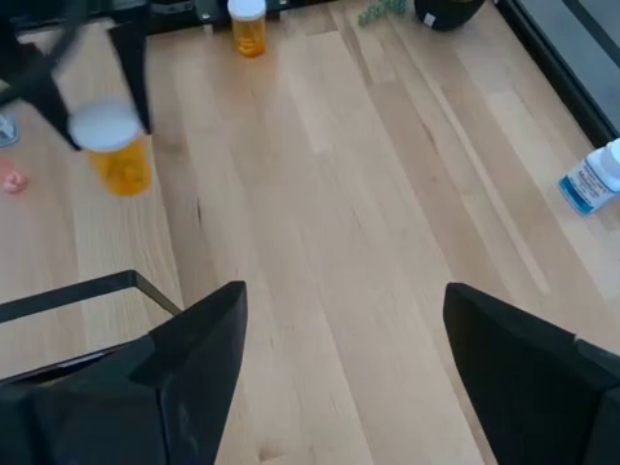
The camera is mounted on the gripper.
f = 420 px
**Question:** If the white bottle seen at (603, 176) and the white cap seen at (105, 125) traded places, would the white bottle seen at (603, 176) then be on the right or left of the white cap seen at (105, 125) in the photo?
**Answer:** left

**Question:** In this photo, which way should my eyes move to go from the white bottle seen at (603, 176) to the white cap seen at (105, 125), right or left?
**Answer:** left

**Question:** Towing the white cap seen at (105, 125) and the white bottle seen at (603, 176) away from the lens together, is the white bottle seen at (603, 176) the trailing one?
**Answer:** no

